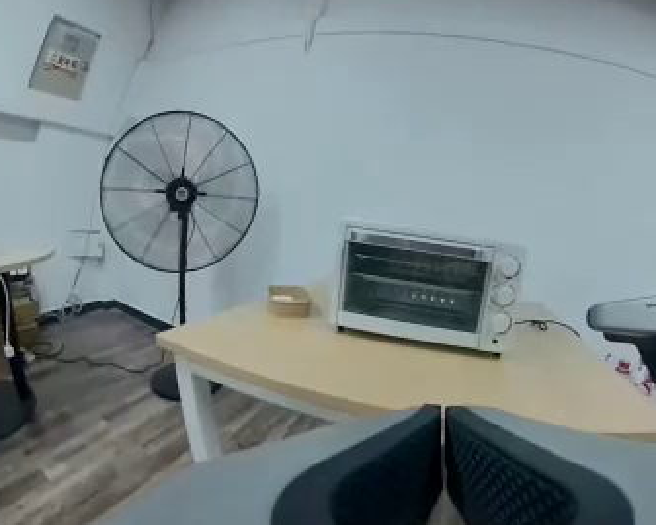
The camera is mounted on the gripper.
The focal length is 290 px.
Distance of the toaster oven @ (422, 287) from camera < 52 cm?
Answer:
No.
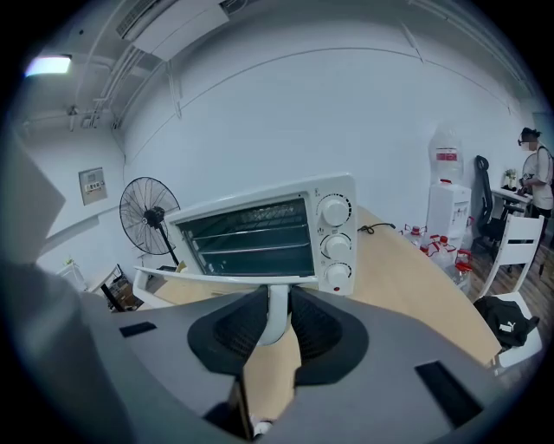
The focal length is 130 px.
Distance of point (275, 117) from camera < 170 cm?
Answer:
Yes.
